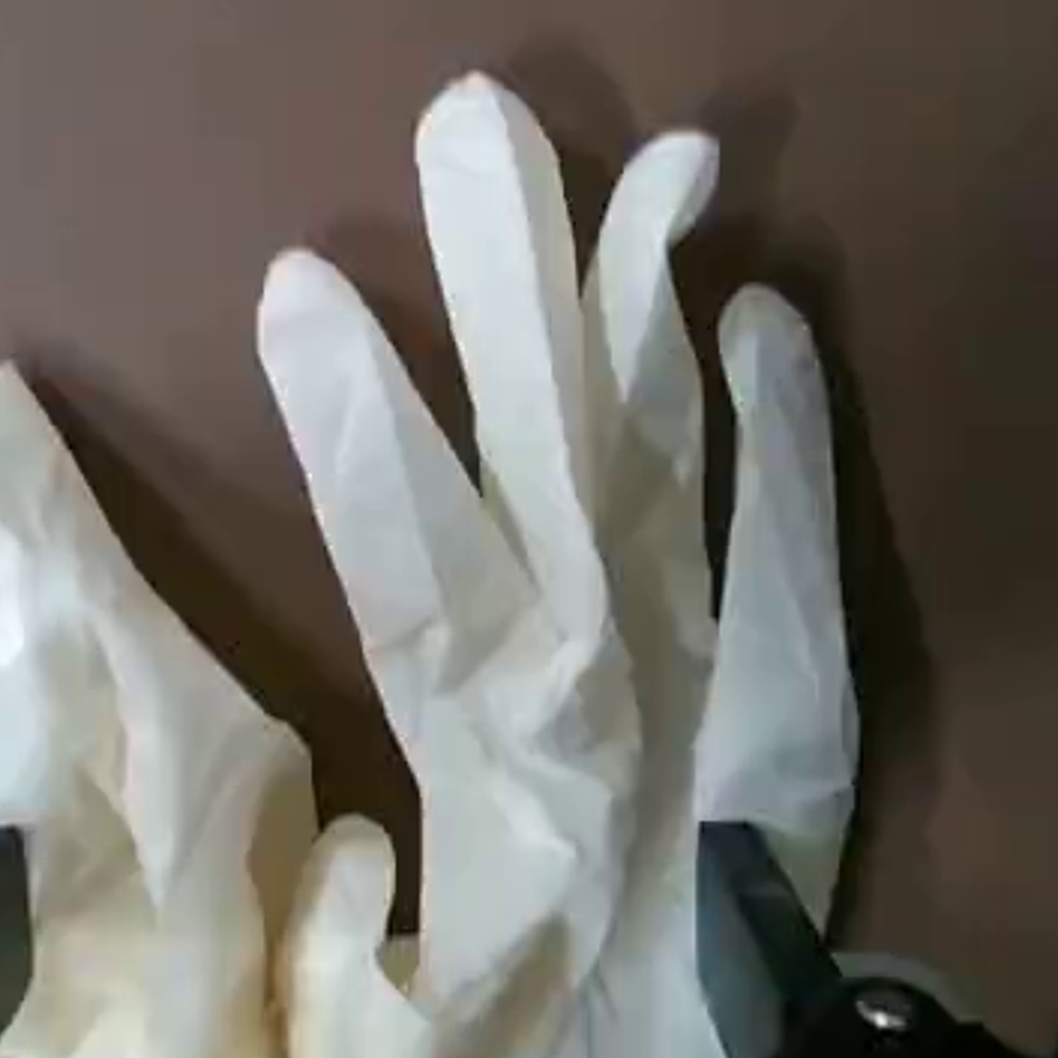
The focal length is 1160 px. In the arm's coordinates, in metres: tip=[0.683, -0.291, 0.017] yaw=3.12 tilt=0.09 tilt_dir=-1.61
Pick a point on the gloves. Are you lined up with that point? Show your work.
Gloves: pixel (463, 729)
Spot straight below the gripper: (371, 837)
Offset right in the picture ≈ 0.012 m
Offset up in the picture ≈ 0.017 m
Picture right, in the arm's axes = (cos(yaw), sin(yaw)) = (cos(3.12), sin(3.12)) = (-1.000, 0.022)
Picture up, in the arm's axes = (-sin(yaw), cos(yaw)) = (-0.022, -1.000)
Move = offset right × picture right + offset up × picture up = 0.012 × (-1.000, 0.022) + 0.017 × (-0.022, -1.000) = (-0.012, -0.017) m
New position = tip + move = (0.683, -0.291) + (-0.012, -0.017) = (0.671, -0.308) m
Distance to move = √((-0.012)² + (-0.017)²) = 0.021 m
Lined up (within 0.02 m)? 0.021 ≥ 0.02, so no
